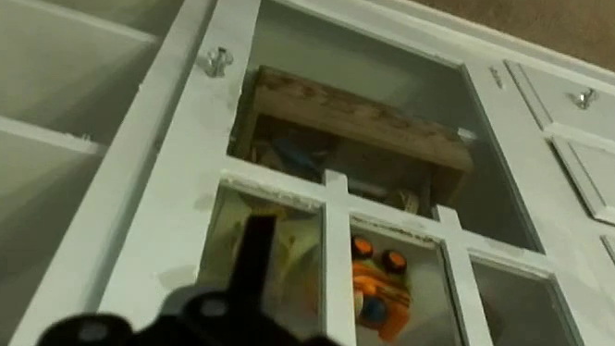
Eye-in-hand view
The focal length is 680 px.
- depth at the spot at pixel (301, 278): 0.63 m
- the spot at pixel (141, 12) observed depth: 1.17 m
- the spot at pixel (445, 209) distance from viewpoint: 0.76 m
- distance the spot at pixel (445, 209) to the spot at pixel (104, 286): 0.41 m
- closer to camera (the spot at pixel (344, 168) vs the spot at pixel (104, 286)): The spot at pixel (104, 286)
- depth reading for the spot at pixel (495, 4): 1.30 m
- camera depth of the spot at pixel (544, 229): 0.80 m
